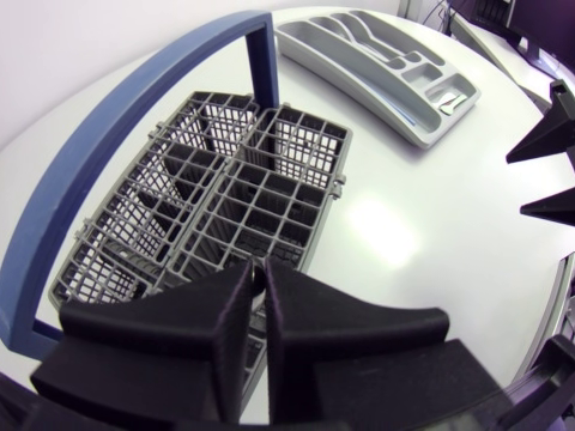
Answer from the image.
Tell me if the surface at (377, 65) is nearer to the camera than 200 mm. No.
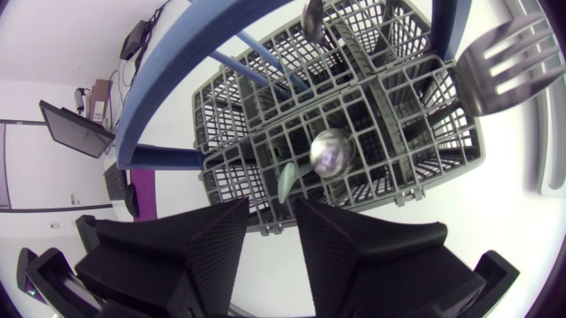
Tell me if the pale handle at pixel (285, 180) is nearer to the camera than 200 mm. Yes.
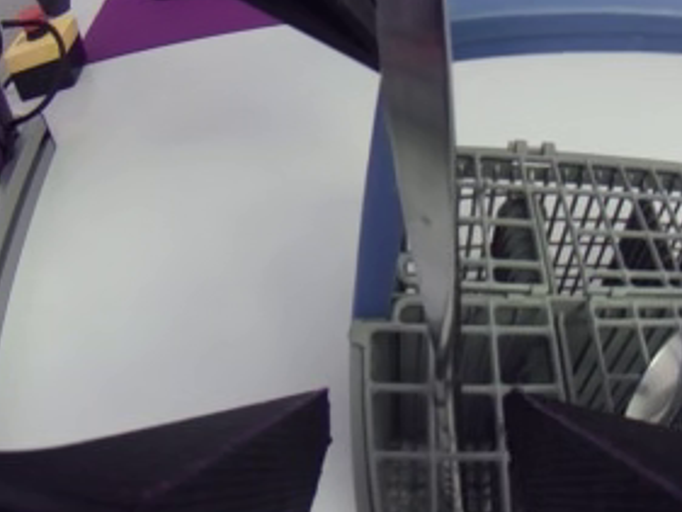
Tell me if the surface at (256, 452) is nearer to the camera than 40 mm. No.
